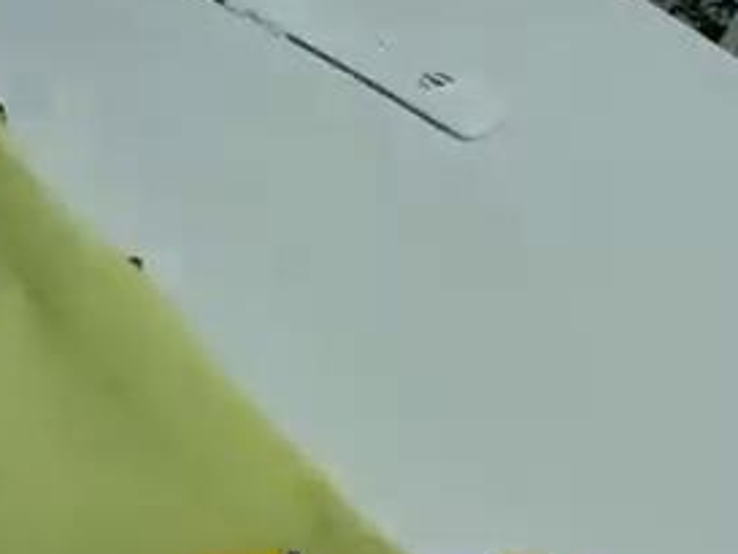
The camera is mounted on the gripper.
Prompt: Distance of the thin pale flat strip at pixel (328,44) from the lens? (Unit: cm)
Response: Around 29.5 centimetres.

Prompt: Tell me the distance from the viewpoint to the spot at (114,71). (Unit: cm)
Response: It's 23.8 centimetres away.

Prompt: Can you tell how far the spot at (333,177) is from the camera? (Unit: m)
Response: 0.220 metres, roughly.

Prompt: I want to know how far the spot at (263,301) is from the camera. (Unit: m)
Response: It's about 0.172 metres away.

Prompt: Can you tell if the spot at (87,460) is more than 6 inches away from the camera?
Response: No.

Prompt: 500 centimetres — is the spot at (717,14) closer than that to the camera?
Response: Yes.

